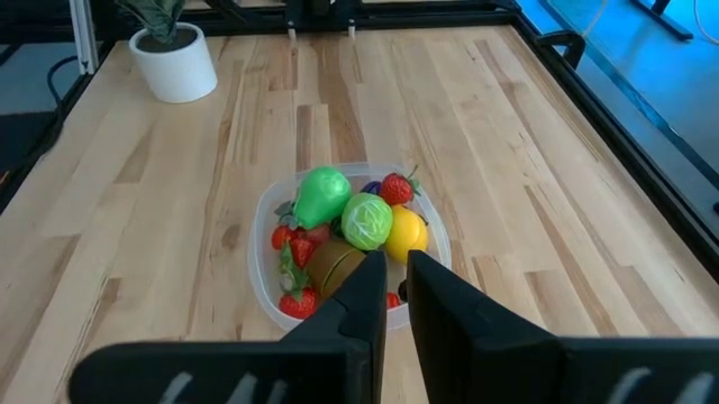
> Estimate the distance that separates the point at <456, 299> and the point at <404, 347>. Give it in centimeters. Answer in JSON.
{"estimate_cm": 26.6}
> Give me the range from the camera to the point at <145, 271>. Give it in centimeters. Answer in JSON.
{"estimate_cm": 36.3}
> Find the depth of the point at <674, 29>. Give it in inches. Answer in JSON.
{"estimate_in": 119.9}
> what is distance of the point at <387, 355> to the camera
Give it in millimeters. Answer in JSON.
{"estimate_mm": 312}
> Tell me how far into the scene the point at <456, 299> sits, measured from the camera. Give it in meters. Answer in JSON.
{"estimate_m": 0.073}
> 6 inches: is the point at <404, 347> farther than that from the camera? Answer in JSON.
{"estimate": true}
